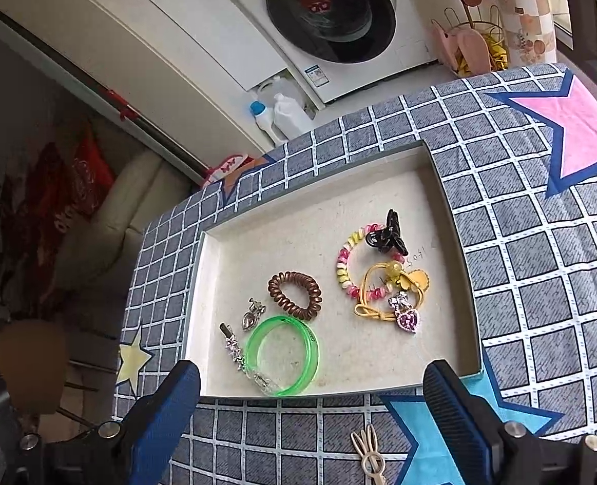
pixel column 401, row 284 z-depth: 9.4 inches
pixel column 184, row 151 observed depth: 45.7 inches
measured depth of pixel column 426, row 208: 10.7 inches
